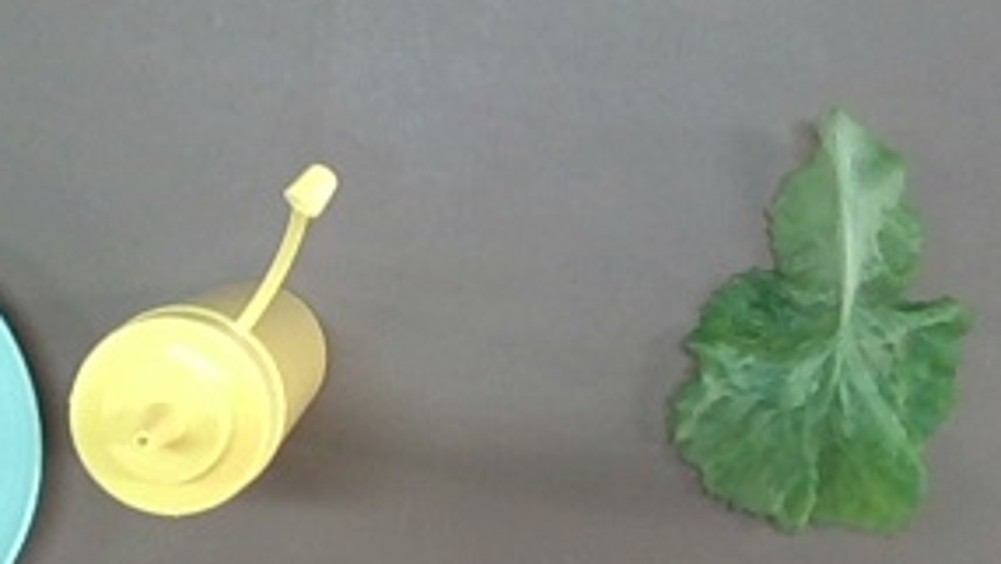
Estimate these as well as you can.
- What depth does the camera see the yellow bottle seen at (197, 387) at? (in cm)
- roughly 40.3 centimeters
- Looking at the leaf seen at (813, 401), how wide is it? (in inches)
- roughly 4.2 inches
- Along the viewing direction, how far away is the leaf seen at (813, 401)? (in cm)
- roughly 55.8 centimeters
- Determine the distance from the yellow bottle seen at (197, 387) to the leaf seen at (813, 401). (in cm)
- roughly 27.1 centimeters
